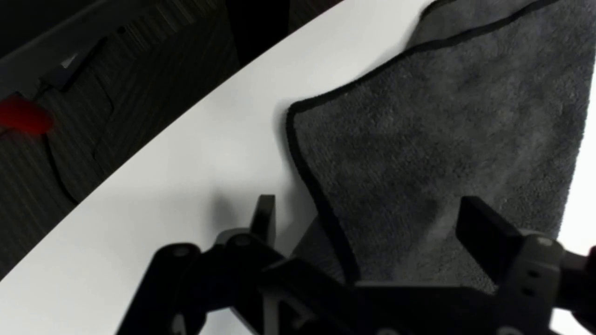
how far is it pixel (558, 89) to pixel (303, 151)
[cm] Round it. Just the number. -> 17
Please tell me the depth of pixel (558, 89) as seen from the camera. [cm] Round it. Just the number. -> 22
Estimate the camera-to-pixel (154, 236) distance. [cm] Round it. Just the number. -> 19
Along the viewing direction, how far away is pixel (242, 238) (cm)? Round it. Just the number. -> 12
